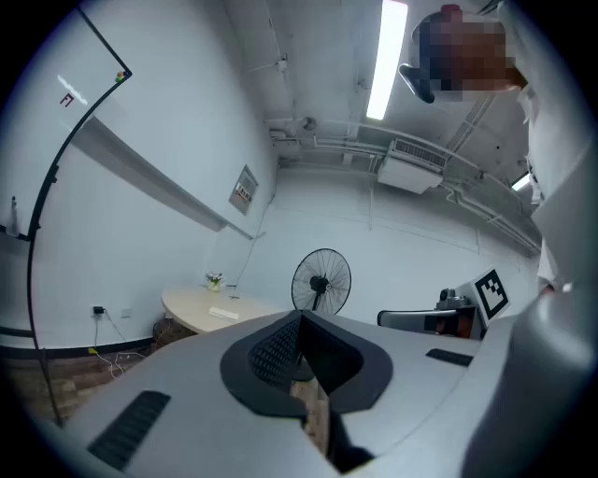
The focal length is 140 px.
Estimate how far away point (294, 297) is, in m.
1.515
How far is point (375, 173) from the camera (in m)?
2.303
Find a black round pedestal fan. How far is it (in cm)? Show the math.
Pixel: (320, 286)
Edges: (293, 276), (351, 283)
Size in the image = sqrt((351 - 293)**2 + (283 - 276)**2) = 58 px
True size ~ 63.8 cm
Distance = focal length * true size / size in the image = 140 * 63.8 / 58 = 154.0 cm
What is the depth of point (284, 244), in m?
2.319
